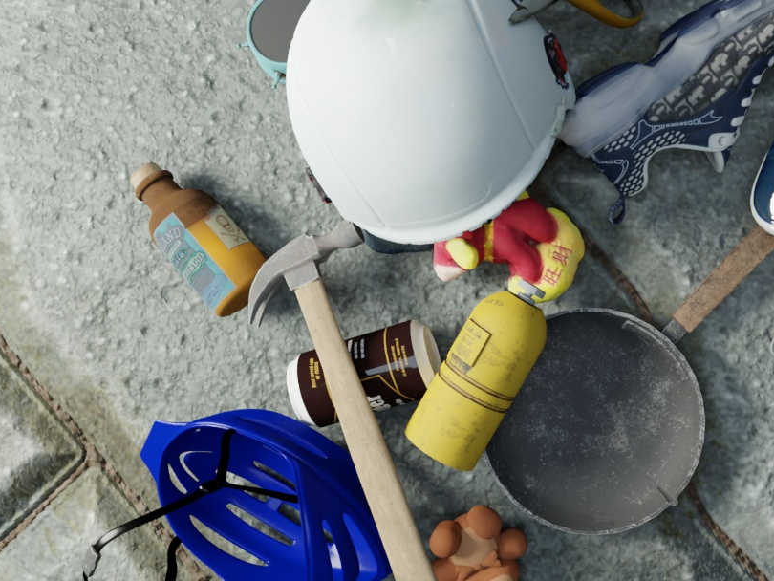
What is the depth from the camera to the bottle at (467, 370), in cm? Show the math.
Opposite edges: (524, 300), (433, 459)
Real span parallel to the image plane: about 15.8 cm
Span in the image = sqrt((524 - 433)^2 + (459 - 300)^2) = 183 px
Focal length: about 880 px
Distance = focal length * real span / span in the image = 880 * 15.8 / 183 = 76.0 cm
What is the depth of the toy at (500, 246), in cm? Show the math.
Opposite edges: (433, 247), (584, 247)
Real span parallel to the image plane: about 13.8 cm
Span in the image = 584 - 433 = 151 px
Distance = focal length * real span / span in the image = 880 * 13.8 / 151 = 80.4 cm
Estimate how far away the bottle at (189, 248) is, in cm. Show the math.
Opposite edges: (134, 170), (247, 304)
Real span parallel to the image plane: about 16.4 cm
Span in the image = sqrt((247 - 134)^2 + (304 - 170)^2) = 175 px
Distance = focal length * real span / span in the image = 880 * 16.4 / 175 = 82.5 cm
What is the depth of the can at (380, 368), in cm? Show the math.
Opposite edges: (289, 398), (439, 353)
Real span parallel to the image plane: about 14.3 cm
Span in the image = sqrt((439 - 289)^2 + (398 - 353)^2) = 157 px
Distance = focal length * real span / span in the image = 880 * 14.3 / 157 = 80.2 cm
